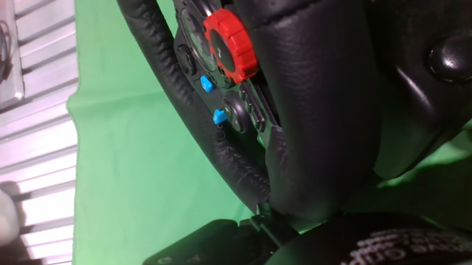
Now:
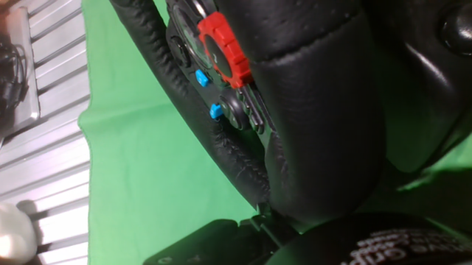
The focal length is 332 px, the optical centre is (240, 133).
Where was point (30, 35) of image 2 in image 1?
[14, 11]
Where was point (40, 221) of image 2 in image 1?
[23, 202]
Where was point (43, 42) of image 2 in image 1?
[29, 19]
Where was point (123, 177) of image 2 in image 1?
[111, 163]
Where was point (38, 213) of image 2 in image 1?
[21, 195]
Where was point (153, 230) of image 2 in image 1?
[141, 217]
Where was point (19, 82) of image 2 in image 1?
[3, 59]
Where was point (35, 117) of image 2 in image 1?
[19, 97]
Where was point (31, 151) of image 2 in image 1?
[14, 131]
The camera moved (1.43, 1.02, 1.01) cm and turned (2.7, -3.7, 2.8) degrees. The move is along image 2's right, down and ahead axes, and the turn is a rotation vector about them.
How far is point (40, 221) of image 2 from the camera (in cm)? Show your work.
Same point in image 1: (23, 202)
Lens distortion: small
With the camera's turn undone = (23, 202) rotated by (-2.7, 3.7, -2.8) degrees = (54, 225)
Disparity in x = 54 - 40 = 14 px
Pixels from centre = 54 - 240 = -186 px
Depth = (focal length × move right - pixels from centre × move ahead) / disparity = (332 × 1.43 - (-186) × 1.01) / 14 = (474.76 - (-187.86)) / 14 = 662.62 / 14 = 47.3 cm
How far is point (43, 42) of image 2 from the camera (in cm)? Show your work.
Same point in image 1: (29, 19)
Lens distortion: small
With the camera's turn undone = (29, 19) rotated by (-2.7, 3.7, -2.8) degrees = (56, 49)
Disparity in x = 56 - 43 = 13 px
Pixels from centre = 56 - 240 = -184 px
Depth = (focal length × move right - pixels from centre × move ahead) / disparity = (332 × 1.43 - (-184) × 1.01) / 13 = (474.76 - (-185.84)) / 13 = 660.6 / 13 = 50.8 cm
